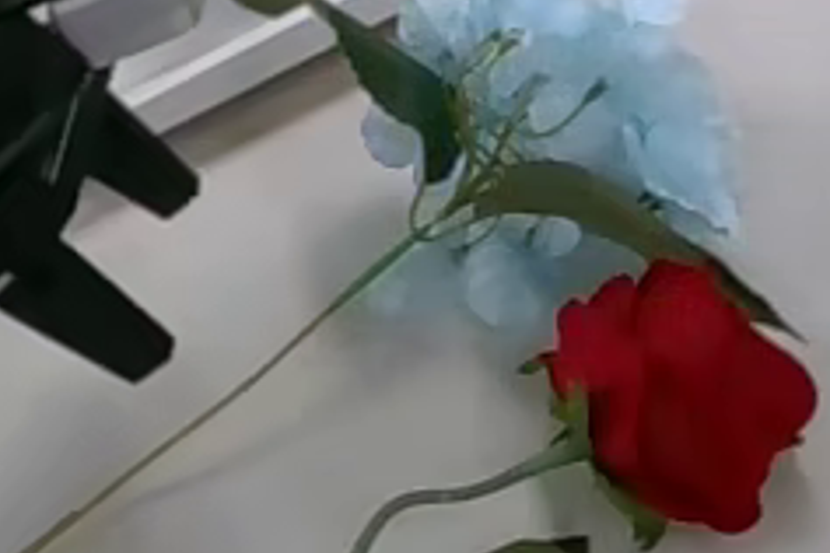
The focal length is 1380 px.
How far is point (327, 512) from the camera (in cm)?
47.6
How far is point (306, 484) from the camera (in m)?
0.489
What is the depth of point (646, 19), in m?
0.505
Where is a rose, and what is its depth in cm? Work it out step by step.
Location: (688, 386)
Endpoints: (584, 297), (764, 484)
Apparent size = √((764 − 584)² + (484 − 297)²) = 260 px
True size ≈ 7.3 cm
Distance = focal length × true size ÷ apparent size = 1380 × 7.3 ÷ 260 = 38.7 cm
